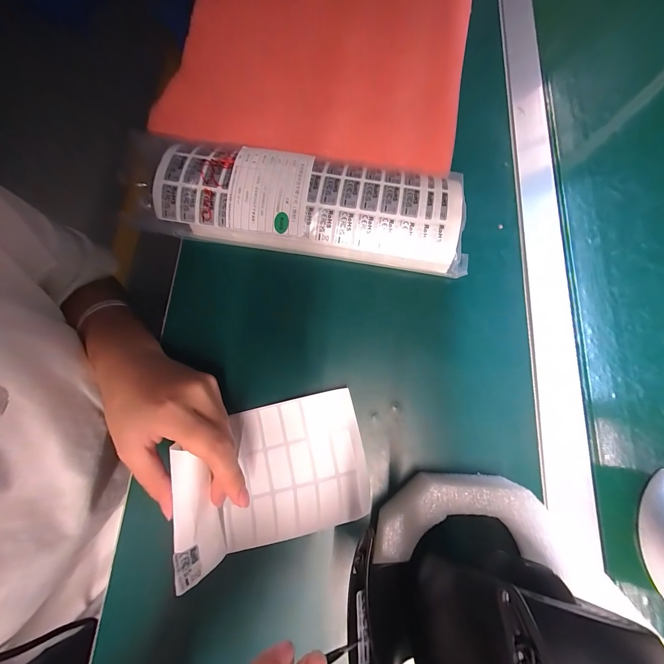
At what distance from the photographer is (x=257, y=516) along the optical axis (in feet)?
0.757

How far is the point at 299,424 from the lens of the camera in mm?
248

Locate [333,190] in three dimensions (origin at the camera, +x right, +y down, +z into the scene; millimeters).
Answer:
(2, -133, 263)

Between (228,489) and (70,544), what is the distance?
0.149m

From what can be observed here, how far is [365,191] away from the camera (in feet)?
0.870

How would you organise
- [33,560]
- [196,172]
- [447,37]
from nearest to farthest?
[33,560] → [196,172] → [447,37]

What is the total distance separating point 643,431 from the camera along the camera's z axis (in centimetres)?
24.7

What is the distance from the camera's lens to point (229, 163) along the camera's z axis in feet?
0.887

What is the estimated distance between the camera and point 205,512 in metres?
0.198

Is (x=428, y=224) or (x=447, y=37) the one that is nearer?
(x=428, y=224)

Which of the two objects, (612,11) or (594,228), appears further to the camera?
(612,11)

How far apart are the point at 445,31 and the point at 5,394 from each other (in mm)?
521

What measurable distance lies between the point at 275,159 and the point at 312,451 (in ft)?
0.902

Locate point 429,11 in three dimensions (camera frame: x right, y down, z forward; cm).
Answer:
(9.2, -30.3, 26.5)

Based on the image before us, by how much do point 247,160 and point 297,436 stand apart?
26.1cm

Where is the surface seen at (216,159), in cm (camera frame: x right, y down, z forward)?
(-11.2, -16.6, 27.1)

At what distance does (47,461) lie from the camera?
20.5 centimetres

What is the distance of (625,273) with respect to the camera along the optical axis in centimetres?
27.8

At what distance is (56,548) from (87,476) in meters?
0.046

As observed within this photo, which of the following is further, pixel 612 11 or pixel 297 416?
pixel 612 11

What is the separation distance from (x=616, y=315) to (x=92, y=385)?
1.565 ft

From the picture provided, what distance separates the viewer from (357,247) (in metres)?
0.268

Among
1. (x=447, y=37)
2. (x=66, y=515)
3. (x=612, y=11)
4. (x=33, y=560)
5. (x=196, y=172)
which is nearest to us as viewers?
(x=33, y=560)
